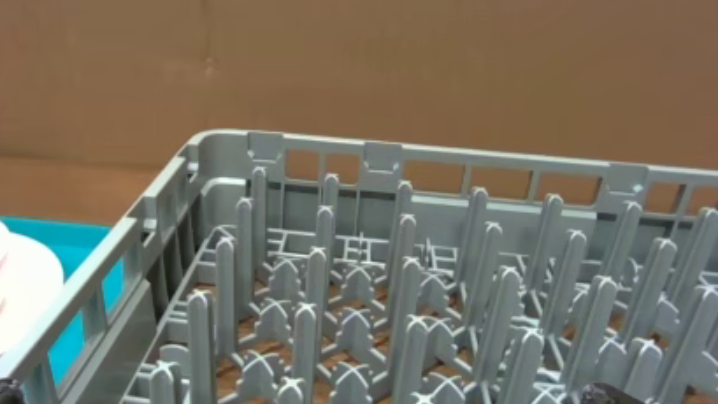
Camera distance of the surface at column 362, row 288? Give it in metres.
0.428 metres
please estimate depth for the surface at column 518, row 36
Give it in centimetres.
56.0 centimetres
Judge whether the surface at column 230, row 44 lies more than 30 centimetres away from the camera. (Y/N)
Y
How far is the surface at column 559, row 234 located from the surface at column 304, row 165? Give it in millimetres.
207 millimetres
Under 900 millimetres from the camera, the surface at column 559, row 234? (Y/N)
Y
